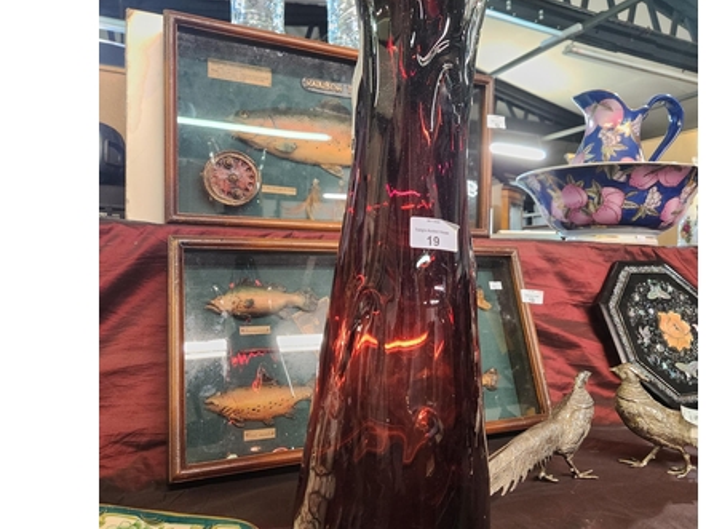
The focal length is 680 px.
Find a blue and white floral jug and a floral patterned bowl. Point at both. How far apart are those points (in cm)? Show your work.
Blue and white floral jug: at (620, 128), depth ≈ 134.0 cm
Floral patterned bowl: at (612, 197), depth ≈ 127.3 cm
Offset in the image plane ≈ 14.8 cm
Depth offset = 134.0 - 127.3 = 6.7 cm
Distance = √(offset in the image plane² + depth offset²) = √(14.8² + 6.7²) = 16.2 cm
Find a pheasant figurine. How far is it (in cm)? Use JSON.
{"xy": [545, 441], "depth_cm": 92.9}
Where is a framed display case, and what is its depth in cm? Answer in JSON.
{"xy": [280, 349], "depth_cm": 99.7}
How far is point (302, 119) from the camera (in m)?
1.077
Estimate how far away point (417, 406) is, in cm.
62.6
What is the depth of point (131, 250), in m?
0.952
